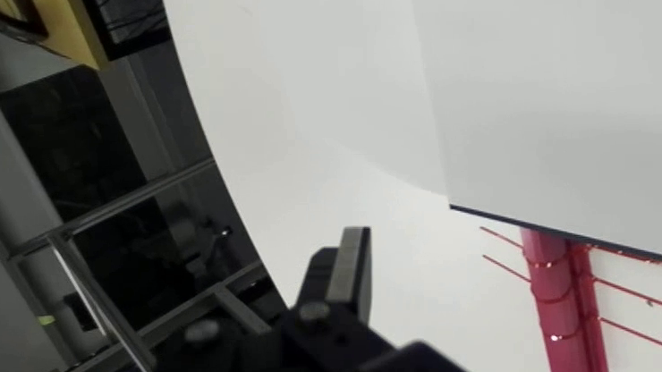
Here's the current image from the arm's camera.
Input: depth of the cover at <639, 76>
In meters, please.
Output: 0.244 meters
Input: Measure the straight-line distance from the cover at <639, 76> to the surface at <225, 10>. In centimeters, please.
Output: 50.0 centimeters
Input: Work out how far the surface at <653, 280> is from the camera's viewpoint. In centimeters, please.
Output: 34.2 centimeters
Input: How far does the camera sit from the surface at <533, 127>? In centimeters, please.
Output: 29.7 centimeters
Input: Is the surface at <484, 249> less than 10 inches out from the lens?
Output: no
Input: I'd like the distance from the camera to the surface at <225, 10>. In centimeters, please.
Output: 66.1 centimeters
